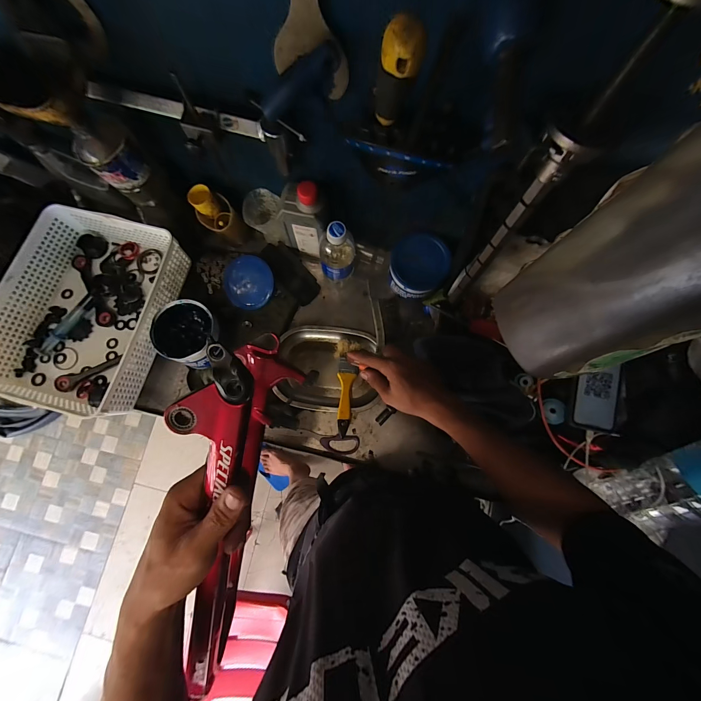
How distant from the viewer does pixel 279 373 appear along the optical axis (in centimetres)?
39.5

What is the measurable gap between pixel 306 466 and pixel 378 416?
86.9 cm

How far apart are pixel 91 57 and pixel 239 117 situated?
0.165 metres

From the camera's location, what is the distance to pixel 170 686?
27.1cm

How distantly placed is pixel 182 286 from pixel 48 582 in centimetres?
161.2

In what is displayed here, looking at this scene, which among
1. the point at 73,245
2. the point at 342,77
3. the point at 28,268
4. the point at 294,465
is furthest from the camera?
the point at 294,465

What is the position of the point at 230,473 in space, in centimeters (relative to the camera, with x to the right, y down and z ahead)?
(-9.8, 10.2, 24.6)

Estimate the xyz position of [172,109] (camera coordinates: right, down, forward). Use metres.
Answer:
(-0.223, -0.303, 0.376)

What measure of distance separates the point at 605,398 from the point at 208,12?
702mm

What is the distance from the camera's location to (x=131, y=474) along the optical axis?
4.446 ft

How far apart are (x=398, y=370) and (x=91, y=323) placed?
0.565 meters

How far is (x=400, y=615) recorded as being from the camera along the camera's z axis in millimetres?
223

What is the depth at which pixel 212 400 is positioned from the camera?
9.14 inches

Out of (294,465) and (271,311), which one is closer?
(271,311)

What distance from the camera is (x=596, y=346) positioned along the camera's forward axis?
0.387 feet

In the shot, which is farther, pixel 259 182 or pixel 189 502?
pixel 259 182

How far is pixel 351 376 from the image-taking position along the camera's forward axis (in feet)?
1.807

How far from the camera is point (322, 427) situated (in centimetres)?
56.1

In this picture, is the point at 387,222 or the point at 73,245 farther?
the point at 73,245

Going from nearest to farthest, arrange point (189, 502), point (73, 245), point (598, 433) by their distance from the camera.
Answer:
point (189, 502) → point (598, 433) → point (73, 245)

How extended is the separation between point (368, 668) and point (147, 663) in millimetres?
188

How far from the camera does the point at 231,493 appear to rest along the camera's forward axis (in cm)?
23.4

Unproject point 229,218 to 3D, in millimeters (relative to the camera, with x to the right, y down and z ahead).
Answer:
(-216, -234, 533)
